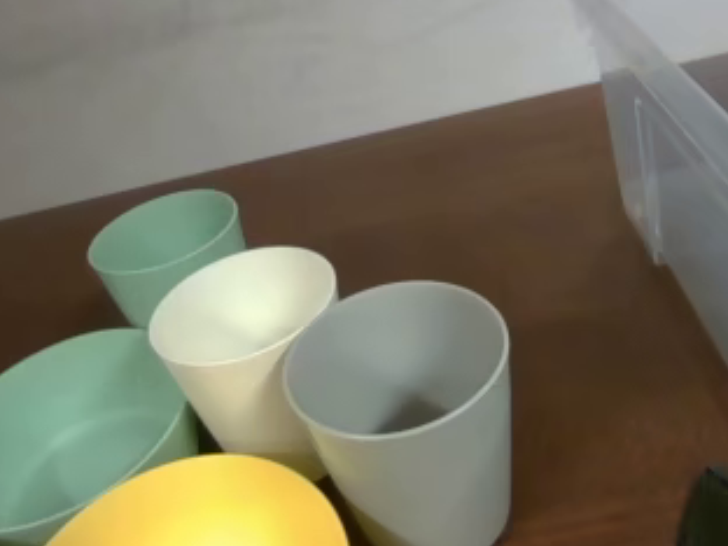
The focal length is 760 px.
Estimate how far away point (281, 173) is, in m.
0.602
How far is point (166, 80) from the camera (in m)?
0.611
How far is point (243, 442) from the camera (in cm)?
29.4
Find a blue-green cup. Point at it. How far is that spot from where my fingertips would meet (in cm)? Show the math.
Where the fingertips would meet: at (322, 512), depth ≈ 9.5 cm
Blue-green cup: at (178, 232), depth ≈ 41.0 cm
Ahead = object depth - fingertip depth = 41.0 - 9.5 = 31.5 cm
Right of the fingertips ≈ -8.1 cm
Down from the fingertips ≈ -4.0 cm
Total distance = √(ahead² + right² + down²) = √(31.5² + (-8.1)² + (-4.0)²) = 32.8 cm
